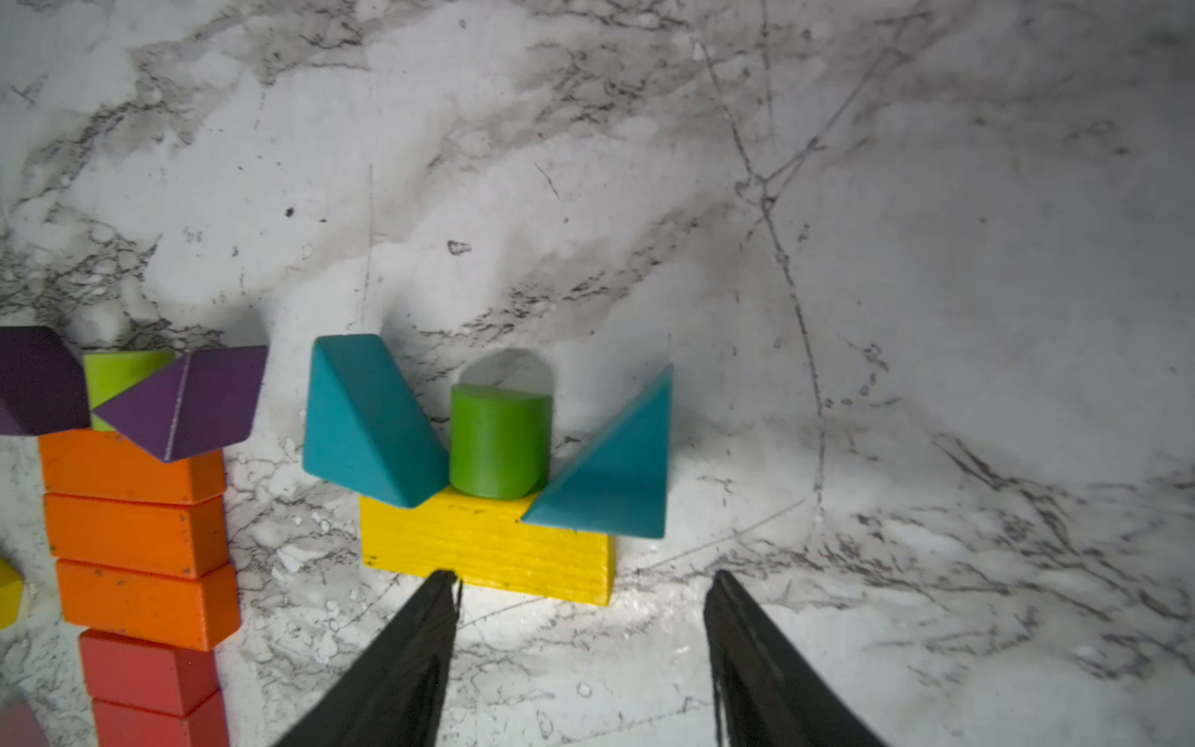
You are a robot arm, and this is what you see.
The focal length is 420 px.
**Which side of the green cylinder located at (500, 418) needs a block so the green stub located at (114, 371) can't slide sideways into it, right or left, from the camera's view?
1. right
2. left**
2

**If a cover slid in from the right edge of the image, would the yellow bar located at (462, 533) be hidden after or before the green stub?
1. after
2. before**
2

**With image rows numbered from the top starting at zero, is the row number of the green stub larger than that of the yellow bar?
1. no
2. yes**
1

